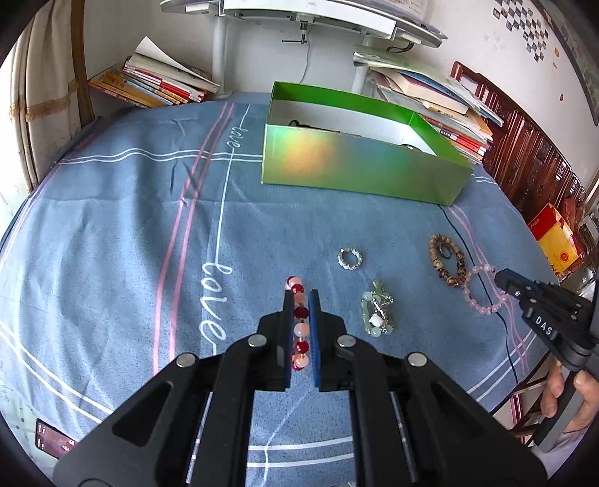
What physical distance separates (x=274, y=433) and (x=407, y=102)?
1.699 feet

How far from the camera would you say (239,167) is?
271mm

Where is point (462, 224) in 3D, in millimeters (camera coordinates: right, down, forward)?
(233, -19, 267)

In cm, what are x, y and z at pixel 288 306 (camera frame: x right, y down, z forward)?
(-0.5, 3.0, 9.8)

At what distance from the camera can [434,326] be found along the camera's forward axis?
170 mm

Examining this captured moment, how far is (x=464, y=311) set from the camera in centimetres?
18.3

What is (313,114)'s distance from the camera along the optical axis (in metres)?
0.362

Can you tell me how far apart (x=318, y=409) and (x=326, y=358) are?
9.1 cm

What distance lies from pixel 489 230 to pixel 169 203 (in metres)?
0.449

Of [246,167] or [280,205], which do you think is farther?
[246,167]

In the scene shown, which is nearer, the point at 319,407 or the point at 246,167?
the point at 319,407

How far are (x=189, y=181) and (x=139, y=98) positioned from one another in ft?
1.144

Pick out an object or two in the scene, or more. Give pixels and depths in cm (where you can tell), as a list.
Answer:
- metal clasp (377, 311): 16.5 cm
- blue bedsheet (112, 224): 18.6 cm
- green box (359, 165): 23.7 cm
- white curved shelf (299, 14)
- small silver ring (351, 258)

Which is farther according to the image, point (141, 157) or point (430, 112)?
point (430, 112)

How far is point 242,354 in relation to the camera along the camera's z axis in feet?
0.211

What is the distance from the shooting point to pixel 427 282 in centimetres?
20.0

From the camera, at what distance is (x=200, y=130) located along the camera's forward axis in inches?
12.68

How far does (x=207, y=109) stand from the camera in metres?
0.368
